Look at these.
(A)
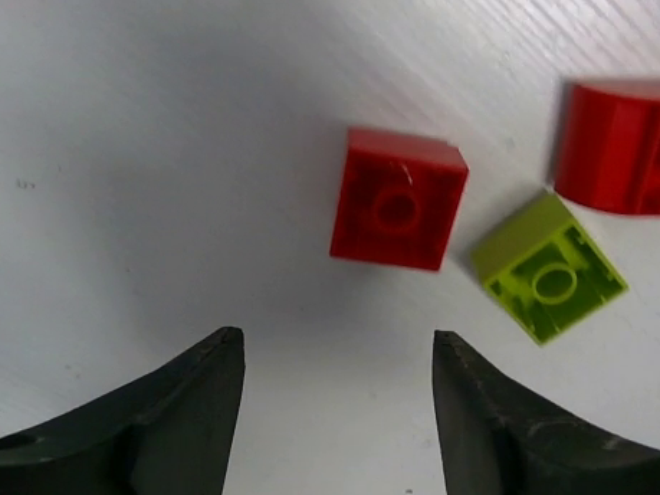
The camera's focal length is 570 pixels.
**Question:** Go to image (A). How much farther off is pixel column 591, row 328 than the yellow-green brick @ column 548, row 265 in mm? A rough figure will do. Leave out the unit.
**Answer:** 35

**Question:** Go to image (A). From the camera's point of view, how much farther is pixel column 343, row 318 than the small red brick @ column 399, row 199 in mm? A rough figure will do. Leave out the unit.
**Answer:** 40

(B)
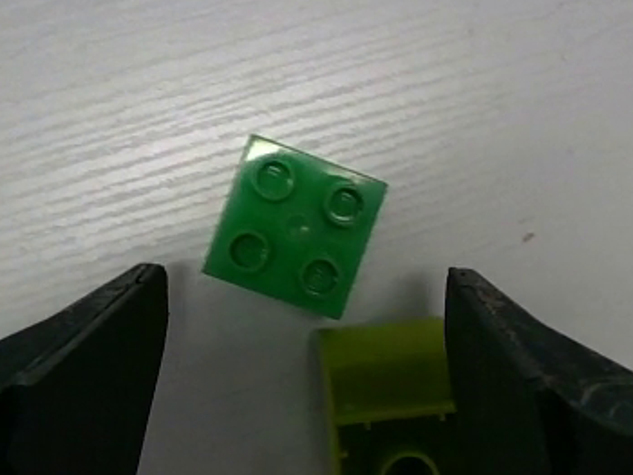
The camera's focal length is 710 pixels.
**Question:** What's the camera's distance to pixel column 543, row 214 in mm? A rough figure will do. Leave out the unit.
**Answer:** 174

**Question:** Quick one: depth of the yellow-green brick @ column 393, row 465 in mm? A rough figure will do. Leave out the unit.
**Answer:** 154

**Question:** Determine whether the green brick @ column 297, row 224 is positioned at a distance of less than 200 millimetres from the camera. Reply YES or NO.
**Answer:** YES.

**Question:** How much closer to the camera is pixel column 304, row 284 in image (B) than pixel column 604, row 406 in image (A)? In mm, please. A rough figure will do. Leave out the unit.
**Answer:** 64

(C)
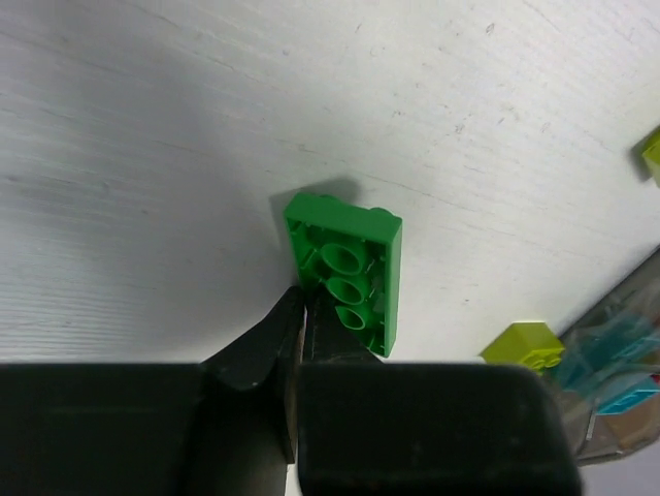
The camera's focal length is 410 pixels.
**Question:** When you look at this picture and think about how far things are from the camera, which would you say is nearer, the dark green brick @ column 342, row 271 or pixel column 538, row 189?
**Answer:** dark green brick @ column 342, row 271

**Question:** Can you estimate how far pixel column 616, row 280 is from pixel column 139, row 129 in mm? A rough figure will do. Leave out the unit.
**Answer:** 266

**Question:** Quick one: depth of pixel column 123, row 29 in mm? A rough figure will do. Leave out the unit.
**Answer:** 78

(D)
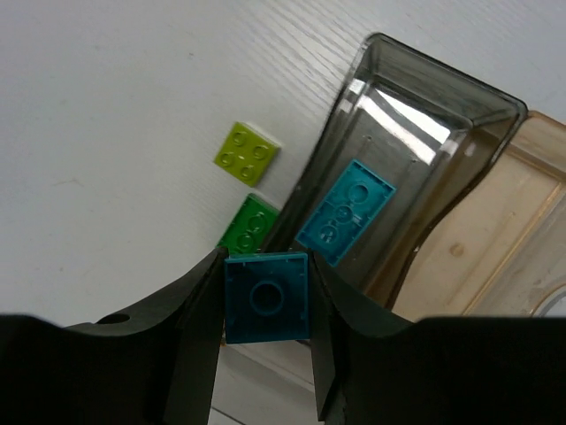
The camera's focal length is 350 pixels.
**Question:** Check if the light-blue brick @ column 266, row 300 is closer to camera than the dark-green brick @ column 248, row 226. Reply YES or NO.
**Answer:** YES.

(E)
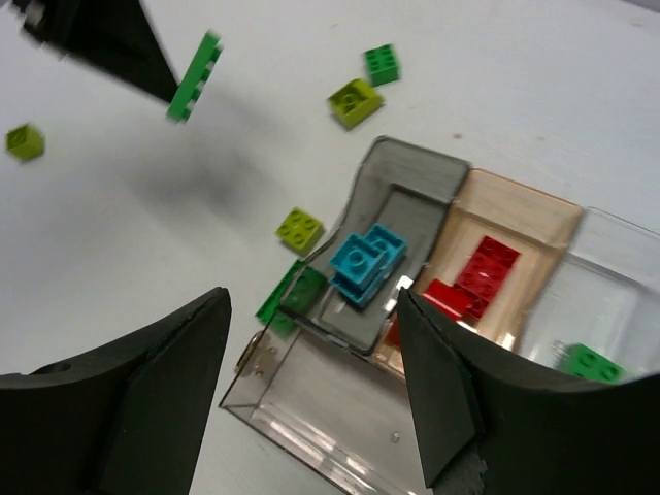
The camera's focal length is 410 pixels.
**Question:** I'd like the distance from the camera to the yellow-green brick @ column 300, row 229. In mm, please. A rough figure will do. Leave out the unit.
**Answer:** 361

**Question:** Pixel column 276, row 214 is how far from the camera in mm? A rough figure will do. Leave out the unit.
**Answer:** 394

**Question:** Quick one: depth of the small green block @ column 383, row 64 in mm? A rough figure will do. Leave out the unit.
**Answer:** 407

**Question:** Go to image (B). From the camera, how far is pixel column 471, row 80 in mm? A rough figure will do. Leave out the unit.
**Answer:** 172

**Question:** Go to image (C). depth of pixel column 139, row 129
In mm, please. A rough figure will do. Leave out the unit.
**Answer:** 92

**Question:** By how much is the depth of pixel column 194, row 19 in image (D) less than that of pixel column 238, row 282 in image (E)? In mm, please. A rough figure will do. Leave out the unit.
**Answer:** 147

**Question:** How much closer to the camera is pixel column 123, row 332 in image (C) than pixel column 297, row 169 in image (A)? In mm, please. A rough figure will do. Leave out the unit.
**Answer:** 31

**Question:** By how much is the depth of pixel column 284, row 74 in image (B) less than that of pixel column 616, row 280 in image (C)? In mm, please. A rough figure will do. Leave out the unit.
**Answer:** 70

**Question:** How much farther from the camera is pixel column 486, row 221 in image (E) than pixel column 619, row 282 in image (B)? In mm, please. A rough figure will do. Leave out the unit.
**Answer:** 169

